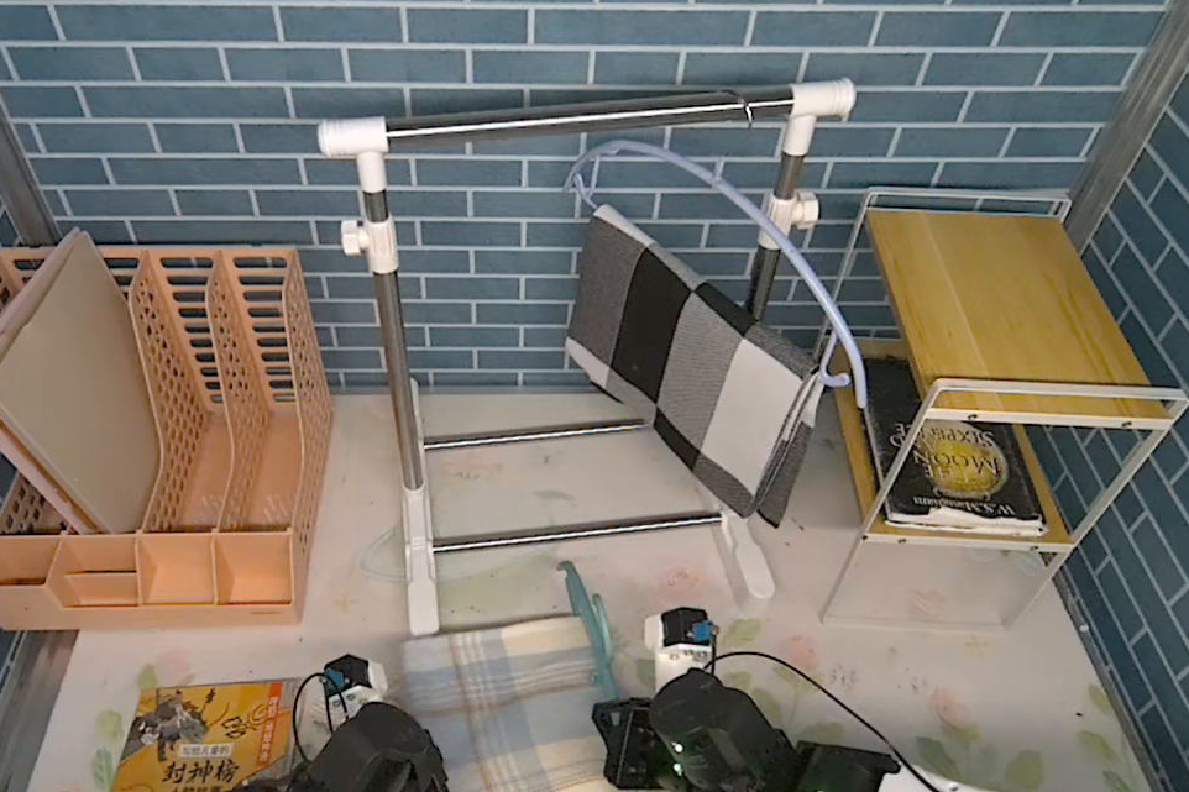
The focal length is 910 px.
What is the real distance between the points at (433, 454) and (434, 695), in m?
0.362
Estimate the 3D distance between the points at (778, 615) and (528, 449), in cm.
36.5
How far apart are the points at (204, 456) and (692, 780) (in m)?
0.771
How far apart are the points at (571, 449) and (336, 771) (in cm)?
62.0
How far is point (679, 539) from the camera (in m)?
1.068
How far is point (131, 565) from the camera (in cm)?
96.3
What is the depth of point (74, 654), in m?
0.985
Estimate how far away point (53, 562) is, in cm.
95.1
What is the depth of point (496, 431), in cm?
116.5
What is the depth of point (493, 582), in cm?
103.7
